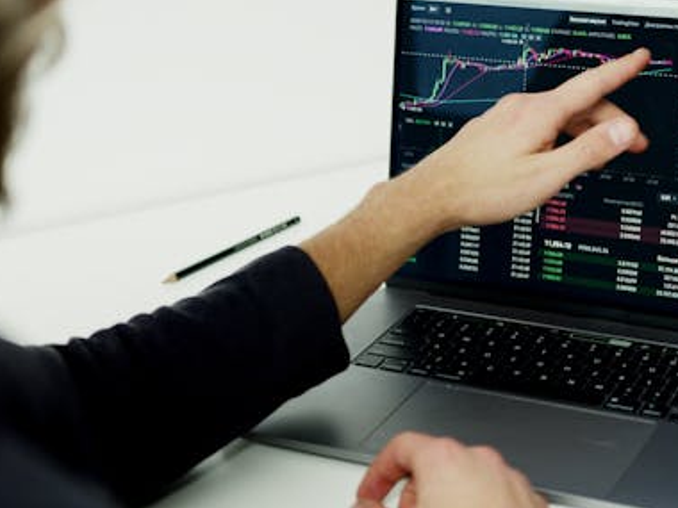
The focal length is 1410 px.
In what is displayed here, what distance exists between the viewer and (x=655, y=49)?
1300 mm

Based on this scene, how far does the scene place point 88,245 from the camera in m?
1.62

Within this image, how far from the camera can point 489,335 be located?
4.24ft

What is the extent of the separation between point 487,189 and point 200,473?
364 mm

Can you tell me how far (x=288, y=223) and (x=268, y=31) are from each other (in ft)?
1.13

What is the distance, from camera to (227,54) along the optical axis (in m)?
1.83

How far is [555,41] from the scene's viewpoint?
4.41 feet

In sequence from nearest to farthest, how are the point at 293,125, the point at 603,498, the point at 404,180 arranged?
the point at 603,498 → the point at 404,180 → the point at 293,125

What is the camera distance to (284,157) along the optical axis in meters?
1.94

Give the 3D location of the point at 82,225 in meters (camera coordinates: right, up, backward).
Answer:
(-0.31, 0.03, -1.70)

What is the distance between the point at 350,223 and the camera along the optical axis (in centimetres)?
123

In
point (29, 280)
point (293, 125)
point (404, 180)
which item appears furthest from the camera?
point (293, 125)

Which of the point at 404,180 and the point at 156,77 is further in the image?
the point at 156,77

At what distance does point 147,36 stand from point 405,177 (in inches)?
22.5

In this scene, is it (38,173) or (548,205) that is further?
(38,173)

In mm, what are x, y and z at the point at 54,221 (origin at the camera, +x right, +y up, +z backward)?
(-339, 38, -1694)

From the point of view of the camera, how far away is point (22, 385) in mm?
579

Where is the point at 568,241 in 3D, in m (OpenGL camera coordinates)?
(0.22, 0.01, -1.37)

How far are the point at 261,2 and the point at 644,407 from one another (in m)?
0.91

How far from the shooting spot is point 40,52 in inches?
26.1

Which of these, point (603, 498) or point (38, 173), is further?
point (38, 173)

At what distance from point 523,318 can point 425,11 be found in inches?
12.5

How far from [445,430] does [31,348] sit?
0.33 meters
